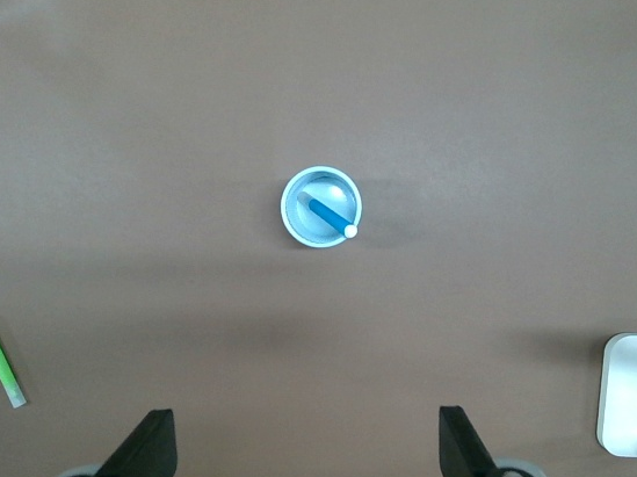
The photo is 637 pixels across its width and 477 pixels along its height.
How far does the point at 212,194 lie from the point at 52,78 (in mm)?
258

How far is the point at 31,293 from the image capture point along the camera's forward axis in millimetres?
625

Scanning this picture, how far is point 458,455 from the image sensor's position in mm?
119

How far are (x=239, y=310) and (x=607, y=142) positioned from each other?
53.4 centimetres

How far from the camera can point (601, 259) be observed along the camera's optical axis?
0.579m

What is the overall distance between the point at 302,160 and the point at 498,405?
42.7 cm

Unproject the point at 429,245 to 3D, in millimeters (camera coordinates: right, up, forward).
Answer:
(148, -10, 591)

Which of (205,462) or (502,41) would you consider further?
(205,462)

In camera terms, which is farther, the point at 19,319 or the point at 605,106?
the point at 19,319

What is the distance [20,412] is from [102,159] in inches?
14.79

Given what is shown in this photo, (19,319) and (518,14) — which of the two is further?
(19,319)

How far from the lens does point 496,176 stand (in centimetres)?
58.1

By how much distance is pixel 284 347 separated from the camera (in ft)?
2.001

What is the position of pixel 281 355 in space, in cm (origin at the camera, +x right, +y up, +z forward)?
(-5.0, -16.0, 61.1)

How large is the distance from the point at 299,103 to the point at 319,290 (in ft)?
0.808

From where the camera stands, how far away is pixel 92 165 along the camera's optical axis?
2.002 ft

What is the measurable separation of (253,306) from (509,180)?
0.379 m

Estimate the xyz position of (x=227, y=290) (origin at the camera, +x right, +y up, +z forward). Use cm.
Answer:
(-12.2, -7.1, 61.0)

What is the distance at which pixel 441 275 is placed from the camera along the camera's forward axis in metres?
0.593

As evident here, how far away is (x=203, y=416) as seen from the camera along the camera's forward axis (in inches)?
24.48

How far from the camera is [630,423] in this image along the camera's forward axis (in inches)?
22.58
